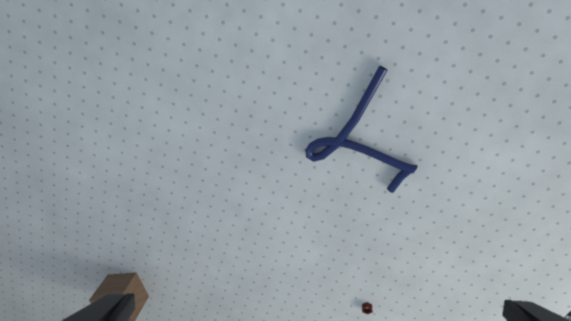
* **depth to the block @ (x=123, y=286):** 37.4 cm.
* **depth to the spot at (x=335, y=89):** 27.2 cm.
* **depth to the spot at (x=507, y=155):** 27.7 cm.
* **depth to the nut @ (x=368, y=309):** 36.6 cm.
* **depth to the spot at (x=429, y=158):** 28.7 cm.
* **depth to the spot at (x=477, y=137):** 27.4 cm.
